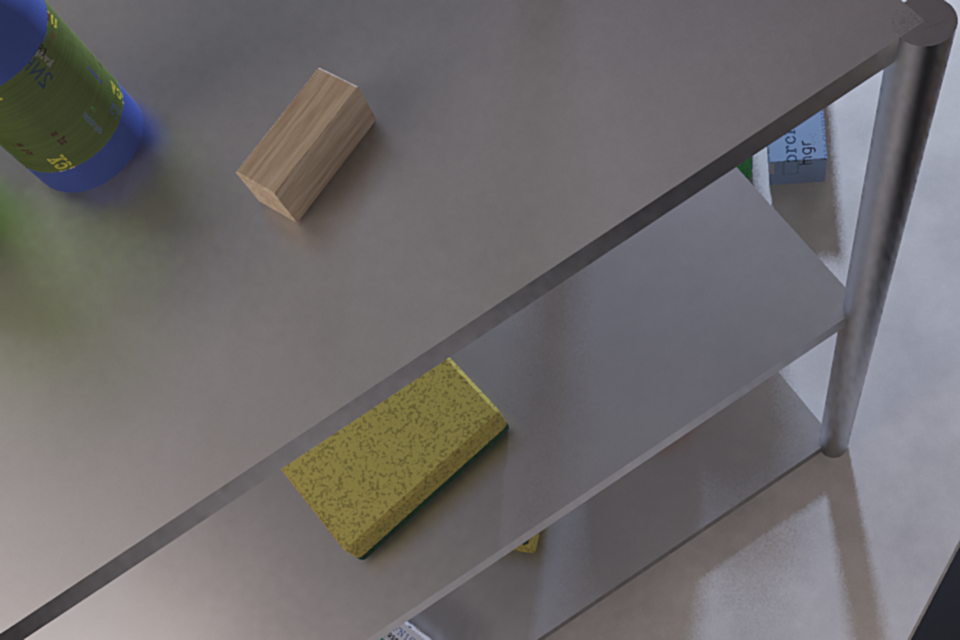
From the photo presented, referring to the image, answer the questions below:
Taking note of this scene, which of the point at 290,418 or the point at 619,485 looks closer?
the point at 290,418

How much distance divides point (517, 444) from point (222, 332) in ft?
0.805

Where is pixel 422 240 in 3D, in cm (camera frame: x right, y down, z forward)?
(-2.0, -2.7, 37.7)

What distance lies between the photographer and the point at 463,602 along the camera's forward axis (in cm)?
80.2

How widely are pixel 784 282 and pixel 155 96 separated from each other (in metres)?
0.341

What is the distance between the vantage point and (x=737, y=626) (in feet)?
2.513

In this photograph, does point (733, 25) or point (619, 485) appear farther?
point (619, 485)

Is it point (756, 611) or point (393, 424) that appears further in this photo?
point (756, 611)

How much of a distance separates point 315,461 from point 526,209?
0.262 meters

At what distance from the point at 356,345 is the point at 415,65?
4.42 inches

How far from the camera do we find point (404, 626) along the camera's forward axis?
0.767 meters

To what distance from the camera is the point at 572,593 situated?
2.583 feet

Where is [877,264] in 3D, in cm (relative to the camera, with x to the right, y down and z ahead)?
(18.5, -2.6, 50.9)

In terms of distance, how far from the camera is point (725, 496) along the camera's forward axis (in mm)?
790

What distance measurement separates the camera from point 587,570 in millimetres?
791

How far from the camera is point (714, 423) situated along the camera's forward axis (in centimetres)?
81.3

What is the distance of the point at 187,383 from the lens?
0.375 metres
